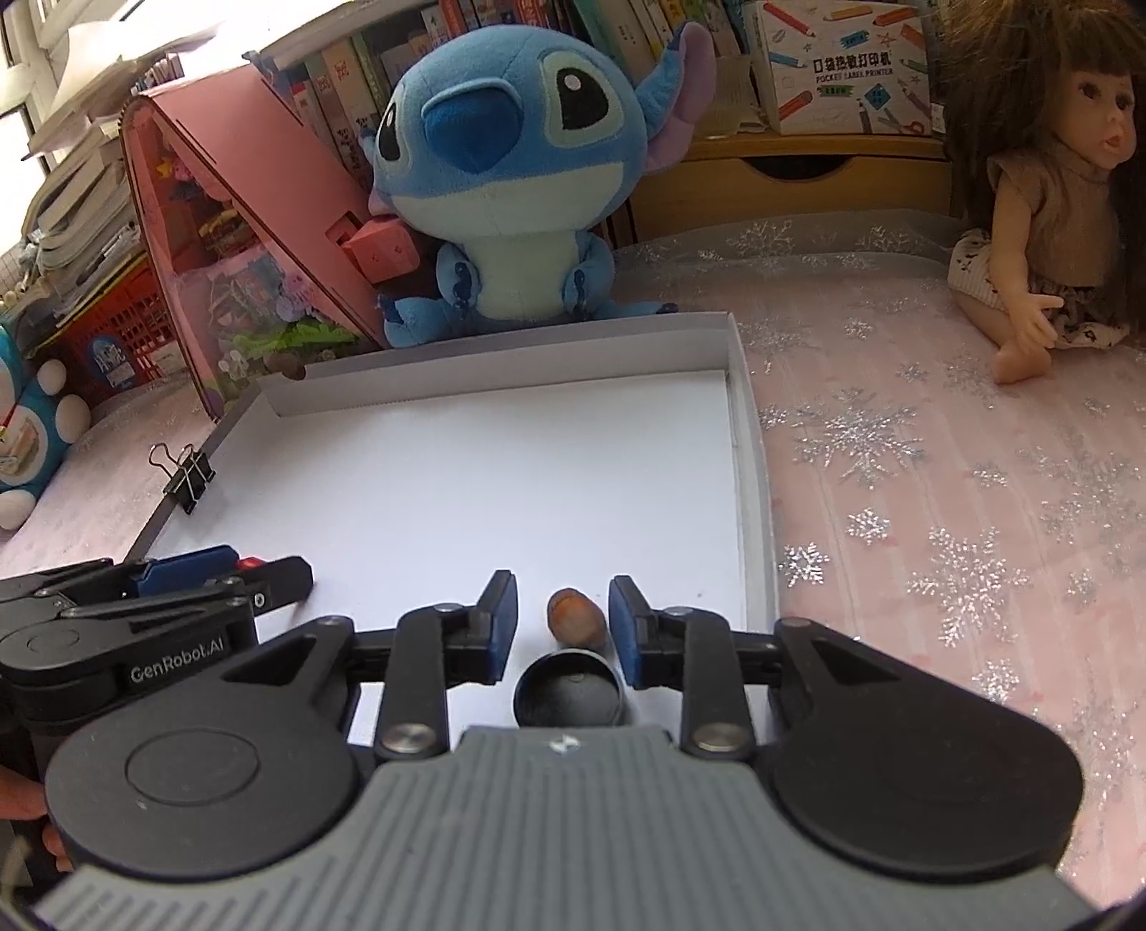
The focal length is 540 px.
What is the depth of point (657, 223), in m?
0.325
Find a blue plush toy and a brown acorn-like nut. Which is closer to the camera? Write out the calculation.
Blue plush toy: at (515, 137), depth ≈ 20.5 cm
Brown acorn-like nut: at (574, 619), depth ≈ 16.4 cm
Depths: 16.4 < 20.5
Closer to the camera: brown acorn-like nut
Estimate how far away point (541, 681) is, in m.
0.155
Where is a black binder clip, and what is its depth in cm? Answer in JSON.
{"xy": [188, 473], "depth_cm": 25.5}
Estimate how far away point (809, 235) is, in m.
0.299
